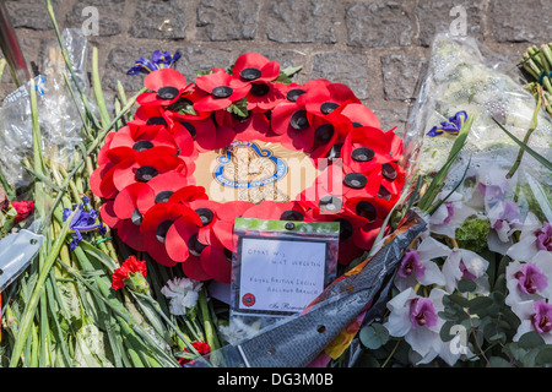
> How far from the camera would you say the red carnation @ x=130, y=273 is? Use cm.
118 centimetres
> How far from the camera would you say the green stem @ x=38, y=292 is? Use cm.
120 centimetres
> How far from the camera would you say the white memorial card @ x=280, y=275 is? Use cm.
115 centimetres
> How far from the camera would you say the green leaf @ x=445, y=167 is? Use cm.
106 centimetres
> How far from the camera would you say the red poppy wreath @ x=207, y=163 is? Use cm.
134 centimetres
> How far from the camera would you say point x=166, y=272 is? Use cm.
127 centimetres
